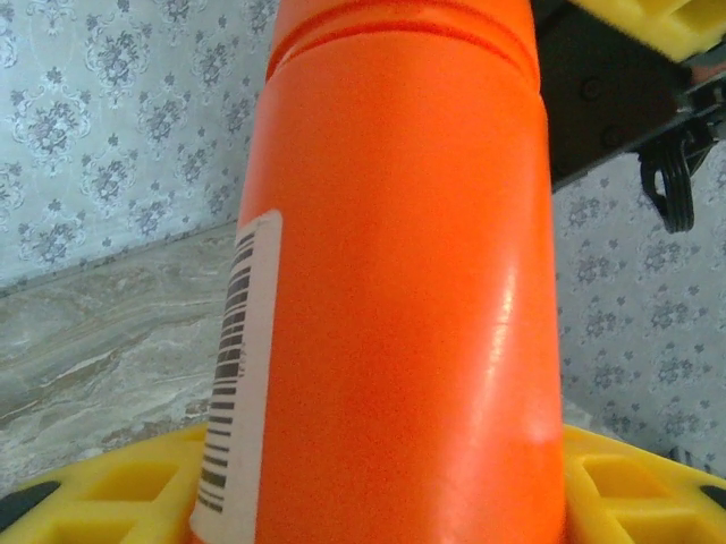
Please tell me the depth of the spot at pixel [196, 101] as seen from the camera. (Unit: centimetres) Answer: I'd say 51.7 cm.
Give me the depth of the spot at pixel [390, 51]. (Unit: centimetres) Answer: About 5.9 cm from the camera.
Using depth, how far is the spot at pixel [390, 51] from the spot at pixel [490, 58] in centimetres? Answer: About 1.4 cm apart.
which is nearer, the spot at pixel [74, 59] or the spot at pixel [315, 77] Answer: Going with the spot at pixel [315, 77].
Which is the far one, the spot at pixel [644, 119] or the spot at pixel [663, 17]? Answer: Probably the spot at pixel [644, 119].
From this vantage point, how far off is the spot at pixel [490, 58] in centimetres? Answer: The depth is 6.2 cm.
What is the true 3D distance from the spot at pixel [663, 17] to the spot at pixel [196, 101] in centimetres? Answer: roughly 53.1 cm
